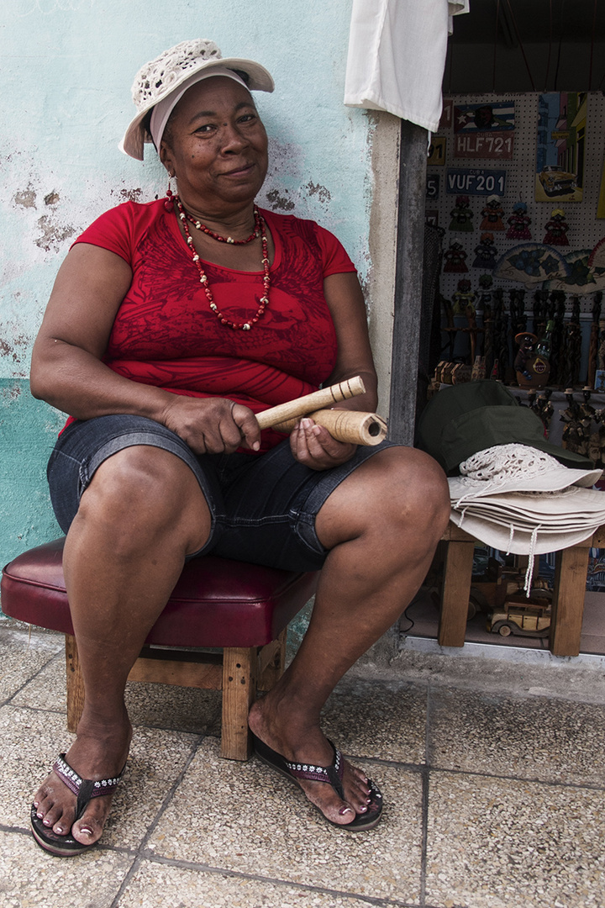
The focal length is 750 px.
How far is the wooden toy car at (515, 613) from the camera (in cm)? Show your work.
Edge pixels: (489, 617), (551, 617)
Actual span ≈ 20.6 cm
Span in the image = 551 - 489 = 62 px
Depth = focal length × actual span / span in the image = 750 × 20.6 / 62 = 249.2 cm
